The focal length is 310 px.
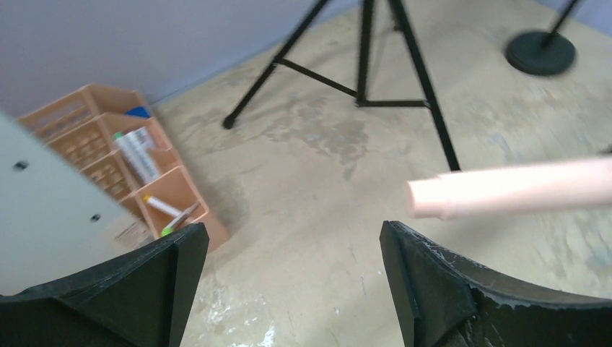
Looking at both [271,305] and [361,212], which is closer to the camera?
[271,305]

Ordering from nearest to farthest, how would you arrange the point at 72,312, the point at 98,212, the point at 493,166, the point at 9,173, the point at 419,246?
the point at 72,312 < the point at 419,246 < the point at 9,173 < the point at 98,212 < the point at 493,166

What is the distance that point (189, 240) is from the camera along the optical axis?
0.128 meters

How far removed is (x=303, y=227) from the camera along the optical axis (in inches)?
16.98

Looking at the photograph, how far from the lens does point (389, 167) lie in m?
0.467

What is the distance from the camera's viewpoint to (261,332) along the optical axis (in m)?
0.369

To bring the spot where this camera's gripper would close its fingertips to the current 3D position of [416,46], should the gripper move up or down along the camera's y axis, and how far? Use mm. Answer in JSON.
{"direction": "up", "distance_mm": 170}

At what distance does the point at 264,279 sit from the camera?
400 millimetres

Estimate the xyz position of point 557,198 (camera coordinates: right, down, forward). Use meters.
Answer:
(0.154, 0.014, 0.192)

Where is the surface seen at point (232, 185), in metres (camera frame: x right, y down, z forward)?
(-0.119, 0.014, 0.476)

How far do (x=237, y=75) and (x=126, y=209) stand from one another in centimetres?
34.4

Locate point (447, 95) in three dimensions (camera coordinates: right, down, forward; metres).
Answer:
(0.235, -0.140, 0.531)

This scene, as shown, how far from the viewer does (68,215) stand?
320mm

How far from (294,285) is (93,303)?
34.0cm

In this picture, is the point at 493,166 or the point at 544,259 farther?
the point at 493,166

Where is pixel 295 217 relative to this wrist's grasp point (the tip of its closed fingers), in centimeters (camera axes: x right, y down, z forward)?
(-1.4, 3.3, 29.2)

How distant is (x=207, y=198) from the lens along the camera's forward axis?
46.8 centimetres

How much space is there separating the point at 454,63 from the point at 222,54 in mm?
440

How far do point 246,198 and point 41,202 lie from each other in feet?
0.766

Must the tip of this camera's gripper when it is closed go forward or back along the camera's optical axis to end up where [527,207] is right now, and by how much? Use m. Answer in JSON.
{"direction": "forward", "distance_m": 0.047}

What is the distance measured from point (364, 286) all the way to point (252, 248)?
15.6cm

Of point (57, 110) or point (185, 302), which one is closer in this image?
point (185, 302)

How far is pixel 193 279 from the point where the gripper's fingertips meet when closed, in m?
0.049

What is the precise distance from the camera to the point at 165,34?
52.7cm

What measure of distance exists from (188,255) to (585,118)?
2.006ft

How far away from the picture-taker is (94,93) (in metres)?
0.499

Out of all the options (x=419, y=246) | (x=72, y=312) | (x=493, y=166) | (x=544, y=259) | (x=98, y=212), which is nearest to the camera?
(x=72, y=312)
